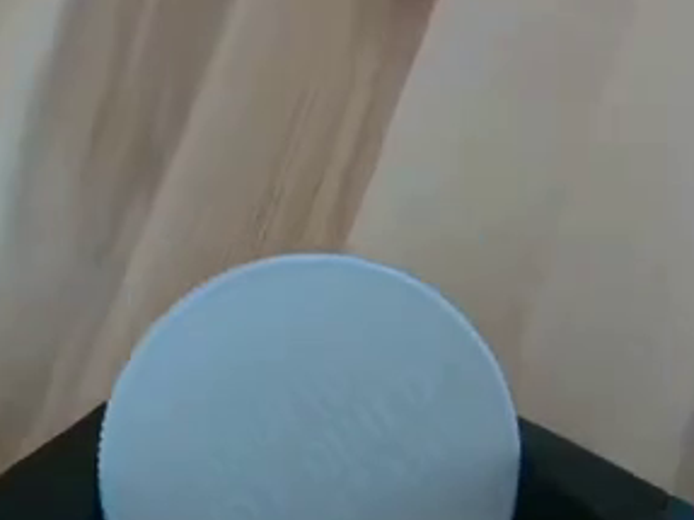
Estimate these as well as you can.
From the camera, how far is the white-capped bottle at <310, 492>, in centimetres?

About 8.1 centimetres.

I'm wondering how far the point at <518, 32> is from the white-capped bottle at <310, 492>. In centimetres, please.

Just about 14.9 centimetres.

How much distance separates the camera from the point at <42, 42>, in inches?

It's roughly 6.8 inches from the lens.

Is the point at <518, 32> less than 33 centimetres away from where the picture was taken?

Yes

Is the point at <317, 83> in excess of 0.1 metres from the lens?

Yes

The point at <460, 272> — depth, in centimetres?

Approximately 18.8 centimetres.

